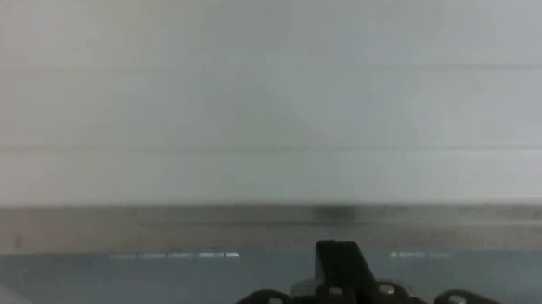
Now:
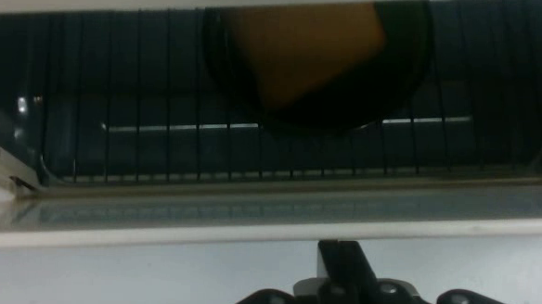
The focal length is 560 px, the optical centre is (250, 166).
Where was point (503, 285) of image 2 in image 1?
out of view
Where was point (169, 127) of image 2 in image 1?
[168, 256]
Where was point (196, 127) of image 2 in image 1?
[193, 256]
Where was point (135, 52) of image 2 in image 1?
hidden
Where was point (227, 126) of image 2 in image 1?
[224, 256]
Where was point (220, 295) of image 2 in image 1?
out of view
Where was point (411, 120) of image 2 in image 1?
[398, 256]
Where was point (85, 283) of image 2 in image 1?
out of view
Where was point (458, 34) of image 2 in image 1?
hidden
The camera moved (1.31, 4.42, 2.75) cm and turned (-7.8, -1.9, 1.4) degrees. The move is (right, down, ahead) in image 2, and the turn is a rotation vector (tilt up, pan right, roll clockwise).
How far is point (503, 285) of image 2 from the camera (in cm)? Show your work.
In image 1: out of view, so can't triangulate
Depth by eye ≈ 42.9 cm
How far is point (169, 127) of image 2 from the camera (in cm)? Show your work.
In image 1: (168, 256)
Lens distortion: small
Without the rotation = (168, 256) rotated by (7.8, 1.9, -1.4) degrees = (189, 181)
Disparity in y = 181 − 127 = 54 px
Pixels from centre = 181 − 166 = 15 px
Depth = (focal length × move down − pixels from centre × move ahead) ÷ disparity = (560 × 4.42 − 15 × 2.75) ÷ 54 = (2475.2 − 41.25) ÷ 54 = 2433.95 ÷ 54 = 45.1 cm
